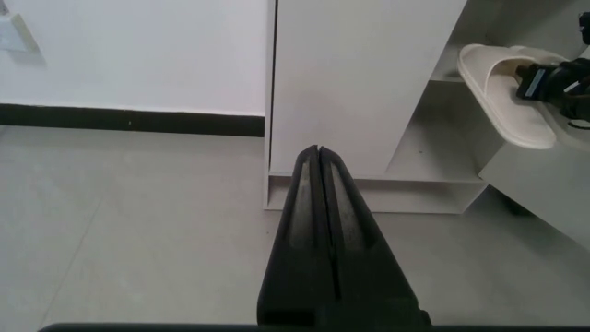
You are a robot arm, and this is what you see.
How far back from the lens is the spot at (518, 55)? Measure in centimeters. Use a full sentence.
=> The spot at (518, 55) has a depth from the camera of 43.9 centimeters.
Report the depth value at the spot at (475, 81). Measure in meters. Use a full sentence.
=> Measured from the camera, the spot at (475, 81) is 0.447 meters away.
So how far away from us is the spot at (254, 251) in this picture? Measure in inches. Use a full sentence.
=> From where the picture was taken, the spot at (254, 251) is about 27.1 inches away.
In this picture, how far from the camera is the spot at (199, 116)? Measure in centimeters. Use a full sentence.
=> The spot at (199, 116) lies at roughly 85.0 centimeters from the camera.
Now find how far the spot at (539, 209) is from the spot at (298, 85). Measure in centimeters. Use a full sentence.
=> The segment joining the spot at (298, 85) and the spot at (539, 209) has a length of 56.8 centimeters.
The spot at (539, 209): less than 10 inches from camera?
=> no
